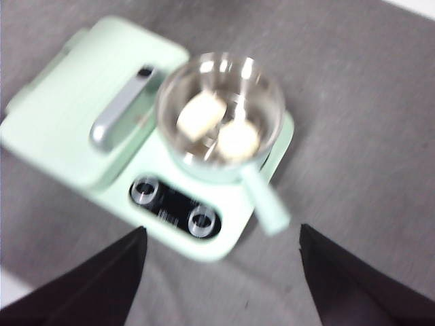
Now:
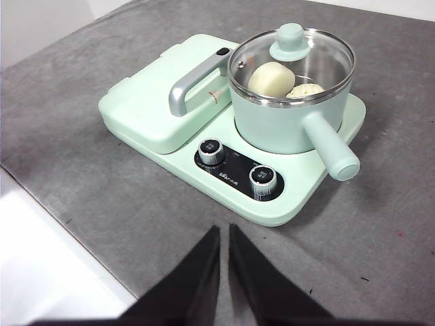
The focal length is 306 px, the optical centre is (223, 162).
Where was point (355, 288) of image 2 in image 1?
[281, 300]
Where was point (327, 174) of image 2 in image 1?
hidden
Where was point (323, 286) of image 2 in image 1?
[256, 302]
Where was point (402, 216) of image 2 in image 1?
[318, 229]
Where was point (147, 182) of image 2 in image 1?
[80, 210]
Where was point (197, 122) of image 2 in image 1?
[127, 154]
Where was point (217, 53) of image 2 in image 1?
[140, 72]
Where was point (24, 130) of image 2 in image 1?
out of view
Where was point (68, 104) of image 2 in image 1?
out of view
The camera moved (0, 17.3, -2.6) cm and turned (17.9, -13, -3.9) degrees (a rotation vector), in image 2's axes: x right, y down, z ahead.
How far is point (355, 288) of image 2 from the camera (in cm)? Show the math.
Same point in image 1: (281, 300)
Lens distortion: small
Corrected for the turn = (281, 300) rotated by (-17.9, 13, 3.9) degrees = (366, 467)
Disparity in y = 467 - 288 = 179 px
Pixels from centre = 467 - 162 = 305 px
Depth = (focal length · move down - pixels from centre · move ahead) / disparity = (306 · 17.3 - 305 · (-2.6)) / 179 = (5293.8 - (-793)) / 179 = 6086.8 / 179 = 34.0 cm
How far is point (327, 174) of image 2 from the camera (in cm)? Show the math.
Same point in image 1: hidden, so can't triangulate
Depth by eye ≈ 44.4 cm
